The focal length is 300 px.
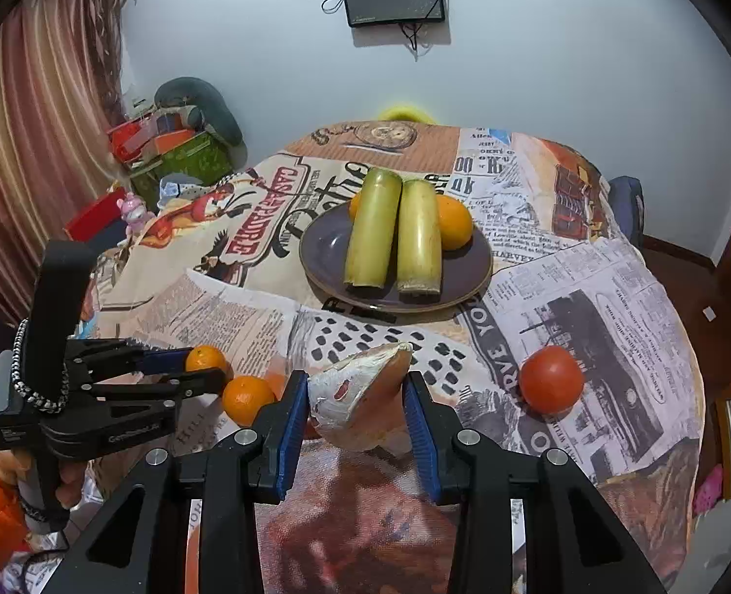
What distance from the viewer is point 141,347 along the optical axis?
0.613 feet

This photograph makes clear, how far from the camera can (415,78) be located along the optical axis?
40.95 inches

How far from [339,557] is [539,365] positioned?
0.18 metres

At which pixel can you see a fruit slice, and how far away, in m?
(363,399), 0.107 m

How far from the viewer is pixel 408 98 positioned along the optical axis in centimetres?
111.8

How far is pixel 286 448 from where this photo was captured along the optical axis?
2.94 inches

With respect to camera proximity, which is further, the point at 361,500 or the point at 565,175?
the point at 565,175

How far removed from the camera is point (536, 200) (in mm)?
361

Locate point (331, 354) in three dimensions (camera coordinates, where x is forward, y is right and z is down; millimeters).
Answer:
(230, -26, 44)

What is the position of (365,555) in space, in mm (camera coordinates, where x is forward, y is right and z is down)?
(126, 2, 147)

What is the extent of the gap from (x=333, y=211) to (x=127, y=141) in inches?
60.94

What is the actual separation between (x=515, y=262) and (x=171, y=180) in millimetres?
790

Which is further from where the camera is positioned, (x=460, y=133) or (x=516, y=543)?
(x=460, y=133)

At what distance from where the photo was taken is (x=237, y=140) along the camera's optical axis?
1391 mm

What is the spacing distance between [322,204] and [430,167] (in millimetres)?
215

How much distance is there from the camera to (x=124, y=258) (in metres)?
0.52

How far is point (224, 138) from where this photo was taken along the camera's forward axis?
1.34 meters

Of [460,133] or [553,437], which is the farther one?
[460,133]
